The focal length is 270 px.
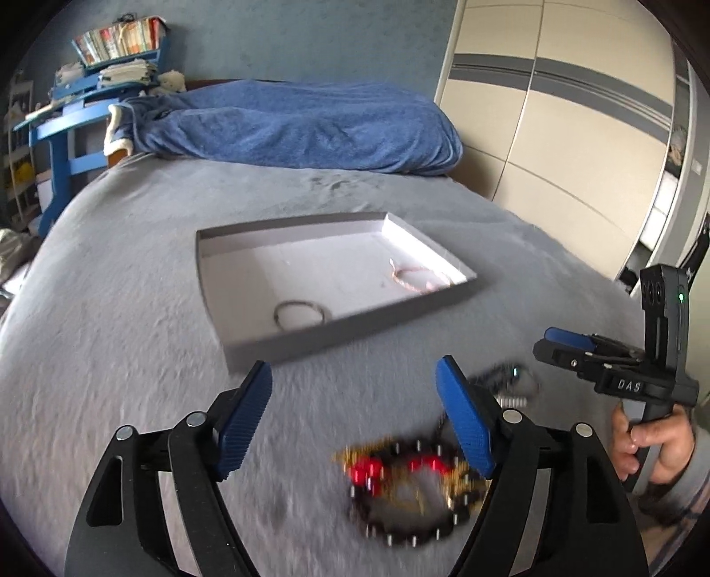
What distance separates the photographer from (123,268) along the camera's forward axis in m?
0.245

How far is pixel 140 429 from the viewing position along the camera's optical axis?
12.7 centimetres

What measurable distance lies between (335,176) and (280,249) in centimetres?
49.9

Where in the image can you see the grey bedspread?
[133, 355]

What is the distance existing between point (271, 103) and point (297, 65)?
71.8 cm

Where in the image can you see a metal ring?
(302, 313)

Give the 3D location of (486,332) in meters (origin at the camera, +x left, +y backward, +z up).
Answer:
(-0.150, -0.287, -0.045)

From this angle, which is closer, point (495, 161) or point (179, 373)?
point (179, 373)

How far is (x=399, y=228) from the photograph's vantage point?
414 millimetres

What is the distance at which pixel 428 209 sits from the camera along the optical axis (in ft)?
2.096

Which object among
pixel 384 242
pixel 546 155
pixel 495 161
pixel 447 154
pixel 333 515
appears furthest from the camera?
pixel 495 161

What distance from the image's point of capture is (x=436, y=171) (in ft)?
3.339

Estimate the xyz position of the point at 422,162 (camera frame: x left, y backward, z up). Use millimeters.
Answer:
(-261, -949, 504)

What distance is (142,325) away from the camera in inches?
7.72

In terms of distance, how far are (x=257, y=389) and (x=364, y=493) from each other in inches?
4.02

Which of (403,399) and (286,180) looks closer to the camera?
(403,399)

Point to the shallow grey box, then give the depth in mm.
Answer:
(355, 324), 224 mm

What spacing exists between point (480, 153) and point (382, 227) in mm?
1521

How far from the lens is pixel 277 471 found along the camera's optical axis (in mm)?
138

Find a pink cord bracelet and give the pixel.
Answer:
[417, 280]

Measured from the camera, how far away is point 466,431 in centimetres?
7.2
